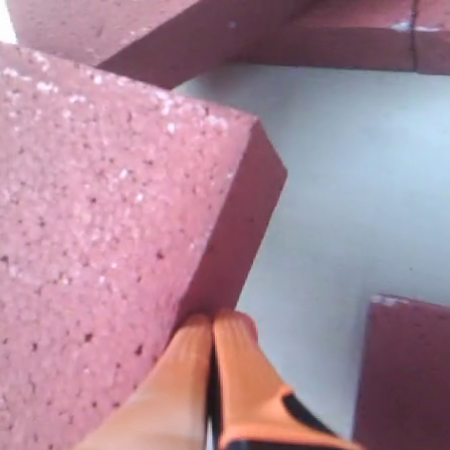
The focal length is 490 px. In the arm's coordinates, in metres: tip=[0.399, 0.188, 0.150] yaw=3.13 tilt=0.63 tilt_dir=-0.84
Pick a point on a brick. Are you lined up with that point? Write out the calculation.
Brick: pixel (447, 402)
Going straight down, the gripper lands at: (344, 304)
Gap right in the picture ~ 0.049 m
Gap up in the picture ~ -0.033 m
Picture right, in the arm's axes = (cos(yaw), sin(yaw)) = (cos(3.13), sin(3.13)) = (-1.000, 0.012)
Picture up, in the arm's axes = (-sin(yaw), cos(yaw)) = (-0.012, -1.000)
Move = gap right * picture right + gap up * picture up = 0.049 * (-1.000, 0.012) + (-0.033) * (-0.012, -1.000) = (-0.049, 0.034) m
New position = tip + move = (0.399, 0.188) + (-0.049, 0.034) = (0.350, 0.222) m
Length of the move = sqrt((-0.049)**2 + 0.034**2) = 0.060 m
Lined up (within 0.02 m)? 0.060 >= 0.02, so no
